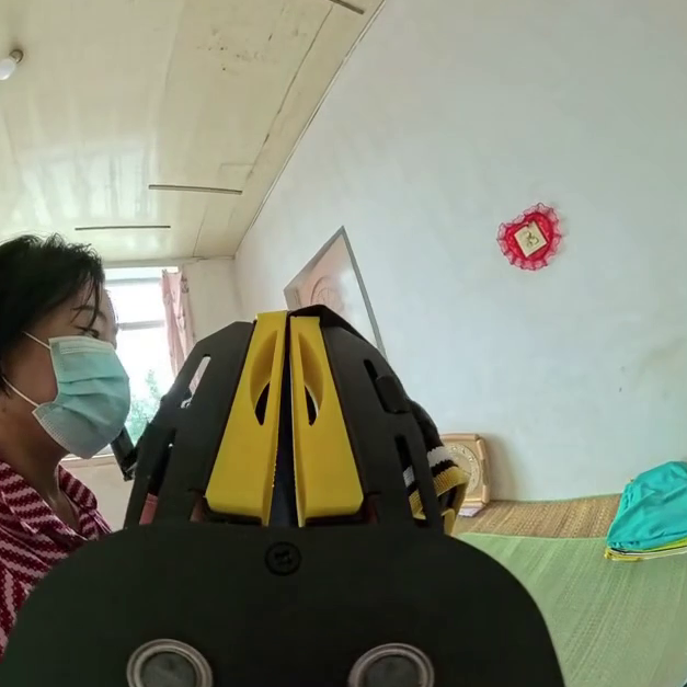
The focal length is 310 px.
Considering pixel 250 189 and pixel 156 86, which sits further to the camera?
pixel 250 189

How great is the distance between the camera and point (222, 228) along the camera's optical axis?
2.851 m

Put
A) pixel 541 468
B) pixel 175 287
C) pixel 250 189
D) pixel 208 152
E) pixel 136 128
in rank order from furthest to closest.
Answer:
pixel 175 287, pixel 250 189, pixel 208 152, pixel 136 128, pixel 541 468

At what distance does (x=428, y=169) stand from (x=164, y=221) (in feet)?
7.893

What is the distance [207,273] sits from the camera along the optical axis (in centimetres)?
325.5

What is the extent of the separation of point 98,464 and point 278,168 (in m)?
3.298

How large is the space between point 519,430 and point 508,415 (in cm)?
7.5

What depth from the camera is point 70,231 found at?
1.970 meters

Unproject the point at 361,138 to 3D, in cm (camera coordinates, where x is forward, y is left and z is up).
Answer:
(154.3, -14.5, 117.1)

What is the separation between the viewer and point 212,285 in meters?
3.259

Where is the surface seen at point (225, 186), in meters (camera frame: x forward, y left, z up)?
(2.244, 0.966, 1.333)

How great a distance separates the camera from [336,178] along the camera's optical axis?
1786 mm

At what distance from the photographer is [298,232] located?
225.9 cm

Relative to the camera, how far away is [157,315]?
10.399ft

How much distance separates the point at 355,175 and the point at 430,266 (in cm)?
74.8

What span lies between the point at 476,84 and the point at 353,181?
89.7cm

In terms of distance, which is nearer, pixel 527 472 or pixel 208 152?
pixel 527 472

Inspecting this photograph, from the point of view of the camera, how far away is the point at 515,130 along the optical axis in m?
0.923

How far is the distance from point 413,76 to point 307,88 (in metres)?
0.785

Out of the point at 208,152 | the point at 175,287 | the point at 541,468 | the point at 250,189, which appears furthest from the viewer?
the point at 175,287

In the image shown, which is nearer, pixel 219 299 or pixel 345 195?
pixel 345 195

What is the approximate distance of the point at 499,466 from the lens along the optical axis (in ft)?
3.983

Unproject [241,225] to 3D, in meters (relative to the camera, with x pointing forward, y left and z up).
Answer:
(2.878, 1.024, 1.224)
